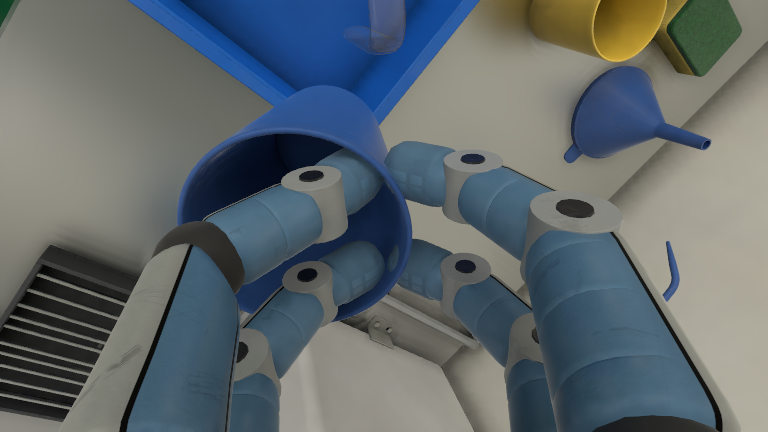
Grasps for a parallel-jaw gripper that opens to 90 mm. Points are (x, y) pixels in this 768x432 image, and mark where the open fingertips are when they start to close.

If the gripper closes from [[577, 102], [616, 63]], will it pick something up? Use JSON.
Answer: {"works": false, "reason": "slips"}

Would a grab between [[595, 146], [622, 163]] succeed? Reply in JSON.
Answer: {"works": false, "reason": "slips"}

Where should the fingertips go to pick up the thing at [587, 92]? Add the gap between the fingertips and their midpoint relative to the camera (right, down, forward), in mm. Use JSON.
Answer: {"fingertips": [[663, 161], [696, 110]], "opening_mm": 57, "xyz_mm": [314, -84, 416]}

